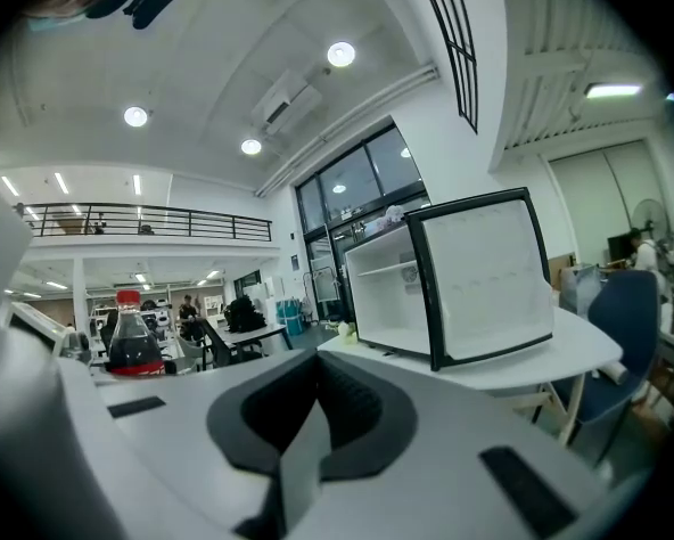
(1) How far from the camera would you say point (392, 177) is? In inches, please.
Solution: 138.7 in.
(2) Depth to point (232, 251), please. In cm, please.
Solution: 420.6 cm.
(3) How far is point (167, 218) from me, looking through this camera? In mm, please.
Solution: 2880 mm.
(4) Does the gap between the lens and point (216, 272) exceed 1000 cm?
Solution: No.
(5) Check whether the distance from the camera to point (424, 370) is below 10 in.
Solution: No.
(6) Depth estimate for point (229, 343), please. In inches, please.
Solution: 52.6 in.
